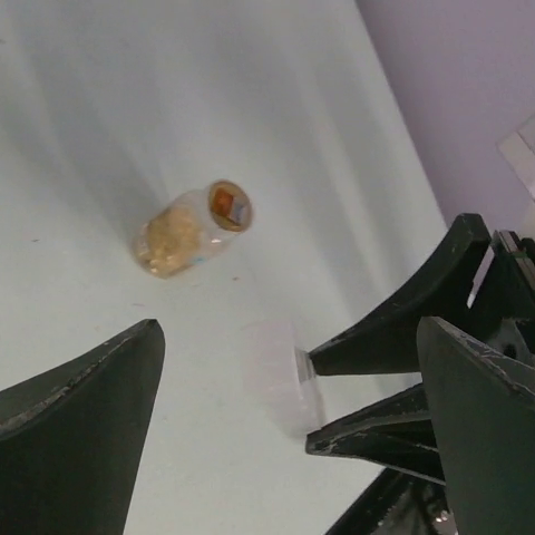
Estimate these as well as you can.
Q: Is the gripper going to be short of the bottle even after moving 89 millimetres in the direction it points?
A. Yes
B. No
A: A. Yes
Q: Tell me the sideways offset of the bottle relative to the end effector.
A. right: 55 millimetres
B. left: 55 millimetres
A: B. left: 55 millimetres
